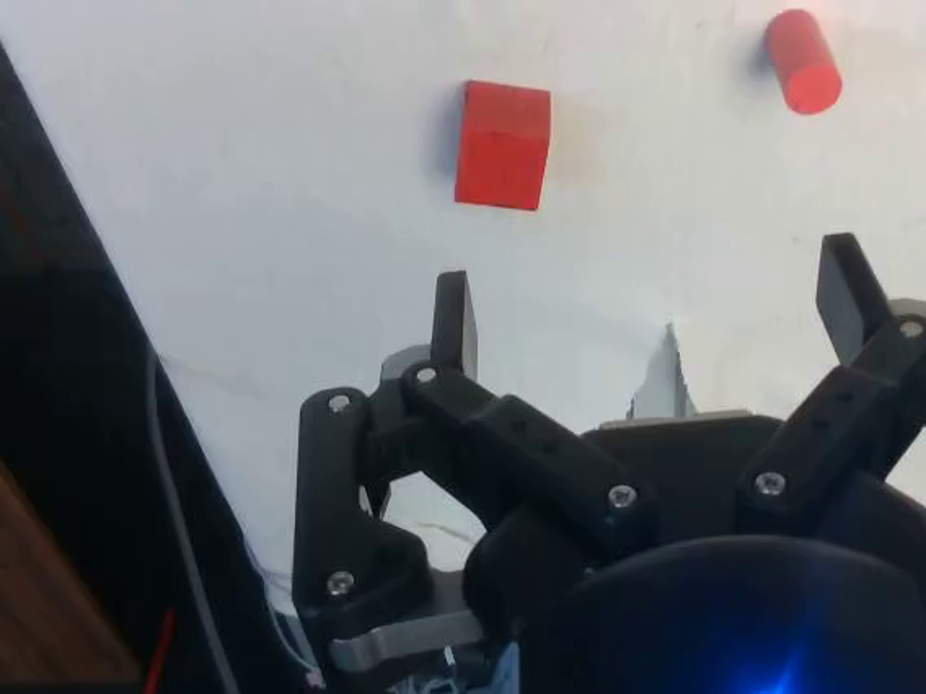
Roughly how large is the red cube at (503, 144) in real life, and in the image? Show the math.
Real size ≈ 6.6 cm
Opposite edges: (497, 206), (510, 86)
Apparent size = √((510 − 497)² + (206 − 86)²) = 121 px
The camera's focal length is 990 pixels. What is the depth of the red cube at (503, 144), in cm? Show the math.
Depth = focal length × real size / apparent size = 990 × 6.6 / 121 = 54.0 cm
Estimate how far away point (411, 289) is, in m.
0.68
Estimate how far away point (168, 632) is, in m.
1.59
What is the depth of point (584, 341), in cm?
71.0
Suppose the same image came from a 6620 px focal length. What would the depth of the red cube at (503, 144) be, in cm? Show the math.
Depth = focal length × real size / apparent size = 6620 × 6.6 / 121 = 361.1 cm
